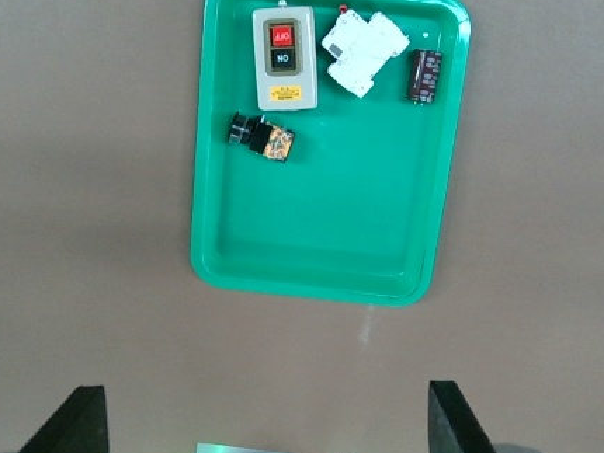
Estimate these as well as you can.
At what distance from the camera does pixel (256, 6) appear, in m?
~0.534 m.

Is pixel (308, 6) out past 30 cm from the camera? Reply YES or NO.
YES.

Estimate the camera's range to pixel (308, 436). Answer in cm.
~69.4 cm.

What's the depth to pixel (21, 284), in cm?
~64.7 cm.

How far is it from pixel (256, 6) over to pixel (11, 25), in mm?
~260 mm.

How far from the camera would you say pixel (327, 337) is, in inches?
~25.6 in.

